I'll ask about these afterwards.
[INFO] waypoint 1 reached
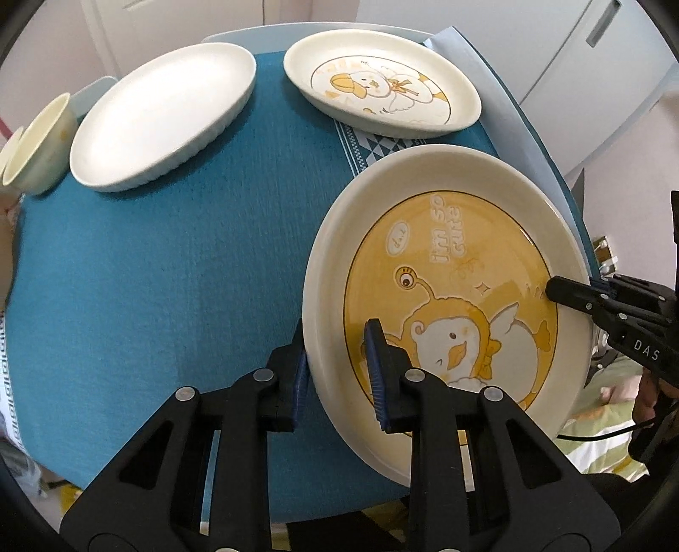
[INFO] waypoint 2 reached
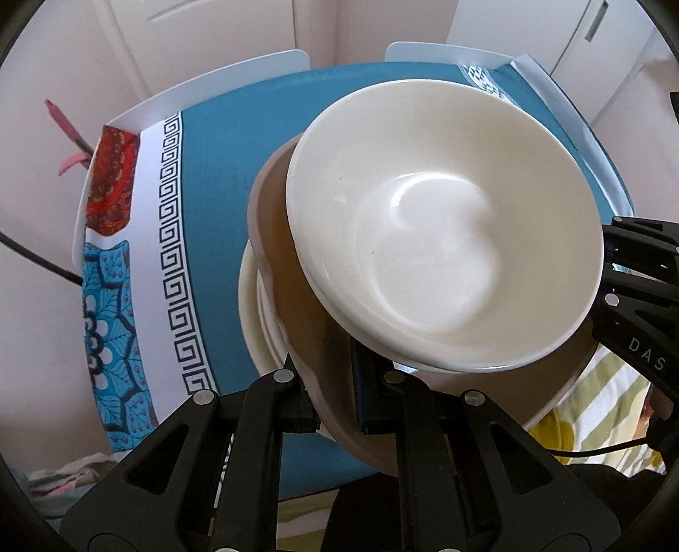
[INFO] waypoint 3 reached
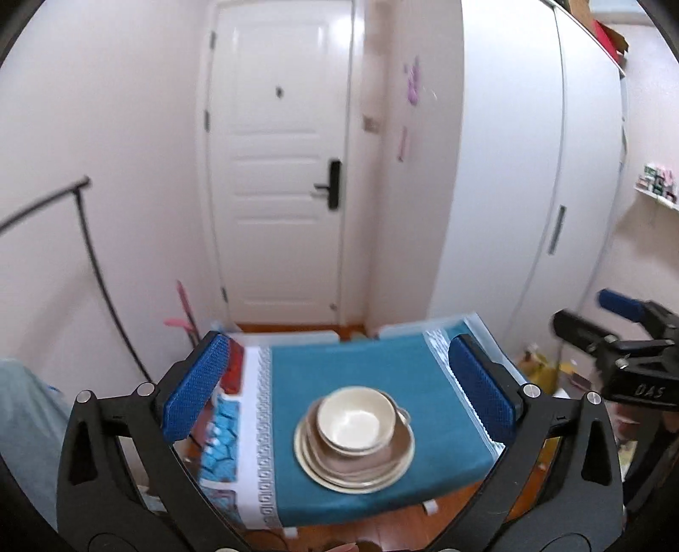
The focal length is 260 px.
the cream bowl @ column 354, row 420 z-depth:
38 cm
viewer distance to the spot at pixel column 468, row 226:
71 cm
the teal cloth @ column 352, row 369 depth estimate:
58 cm
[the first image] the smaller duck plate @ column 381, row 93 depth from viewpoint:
19 cm
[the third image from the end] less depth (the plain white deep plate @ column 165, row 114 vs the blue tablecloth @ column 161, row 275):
the blue tablecloth
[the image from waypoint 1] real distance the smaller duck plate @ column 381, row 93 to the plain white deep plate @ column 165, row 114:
20 cm
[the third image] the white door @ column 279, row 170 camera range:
130 cm
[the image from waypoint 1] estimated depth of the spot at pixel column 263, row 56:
20 cm
